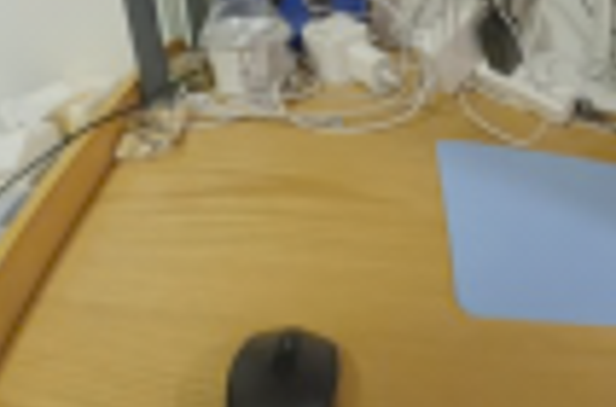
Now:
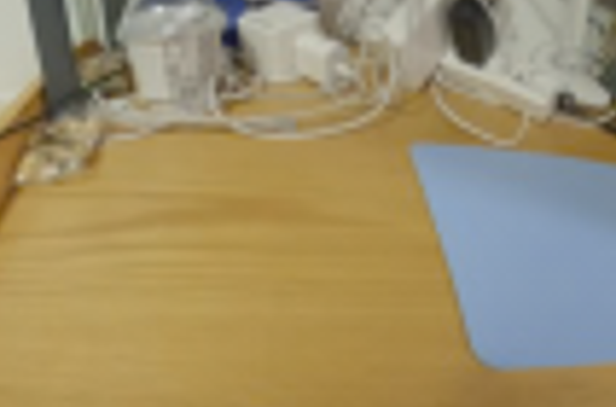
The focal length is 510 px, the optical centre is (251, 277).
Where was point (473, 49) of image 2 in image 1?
[501, 60]
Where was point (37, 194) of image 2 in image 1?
[134, 167]
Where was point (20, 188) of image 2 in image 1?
[120, 162]
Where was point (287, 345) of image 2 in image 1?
[317, 285]
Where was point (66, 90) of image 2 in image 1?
[158, 84]
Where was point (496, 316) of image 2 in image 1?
[482, 278]
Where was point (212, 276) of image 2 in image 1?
[267, 234]
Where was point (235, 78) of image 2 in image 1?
[298, 79]
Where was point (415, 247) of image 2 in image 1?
[425, 221]
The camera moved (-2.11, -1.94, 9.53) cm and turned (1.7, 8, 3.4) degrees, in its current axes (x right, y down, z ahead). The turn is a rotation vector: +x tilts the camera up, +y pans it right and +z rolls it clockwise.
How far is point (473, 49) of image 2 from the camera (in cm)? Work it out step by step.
Same point in image 1: (501, 60)
Lens distortion: too large to triangulate
Estimated depth ≈ 41.7 cm
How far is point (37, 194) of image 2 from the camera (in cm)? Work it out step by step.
Same point in image 1: (134, 167)
Lens distortion: too large to triangulate
Estimated depth ≈ 35.5 cm
